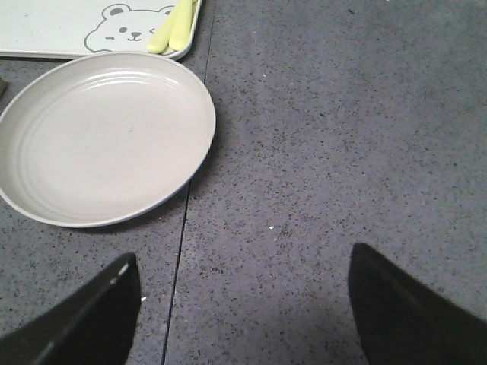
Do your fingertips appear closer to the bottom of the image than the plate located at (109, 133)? yes
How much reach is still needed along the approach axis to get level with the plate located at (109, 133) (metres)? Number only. 0.254
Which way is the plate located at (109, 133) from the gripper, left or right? left
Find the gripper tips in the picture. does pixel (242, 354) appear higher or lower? lower
